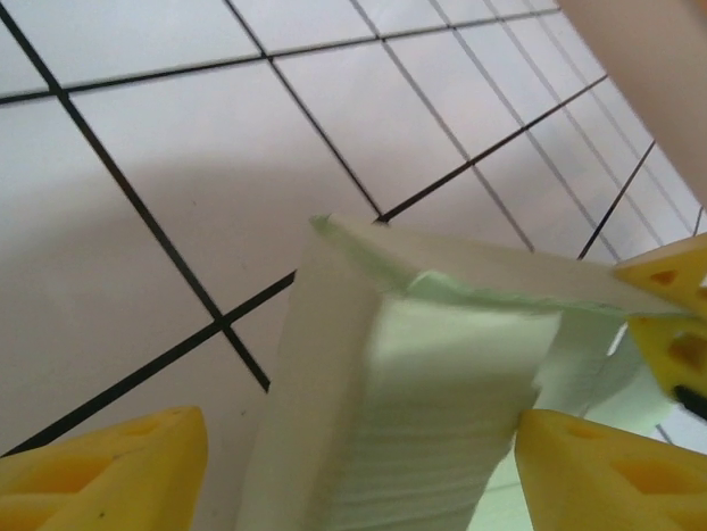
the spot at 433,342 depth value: 0.074 metres
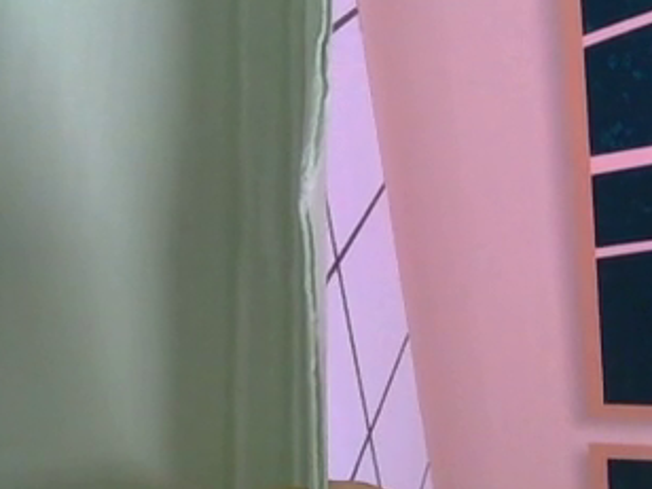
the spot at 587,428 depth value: 0.555 metres
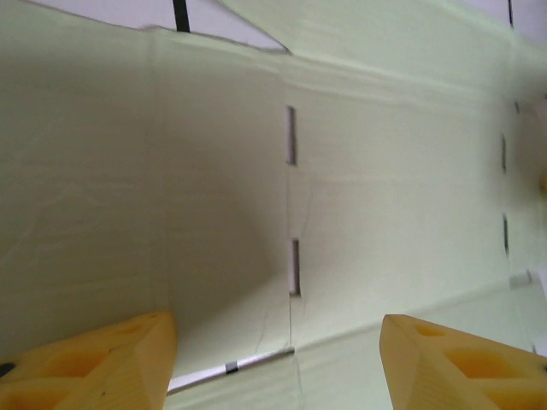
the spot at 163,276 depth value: 0.096 metres
